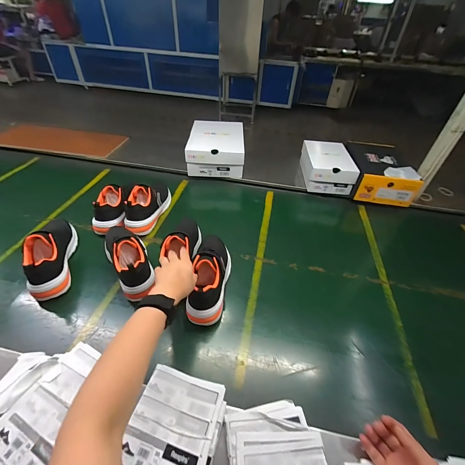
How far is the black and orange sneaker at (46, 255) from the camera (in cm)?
63.8
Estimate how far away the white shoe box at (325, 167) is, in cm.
100.8
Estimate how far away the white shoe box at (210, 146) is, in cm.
106.9
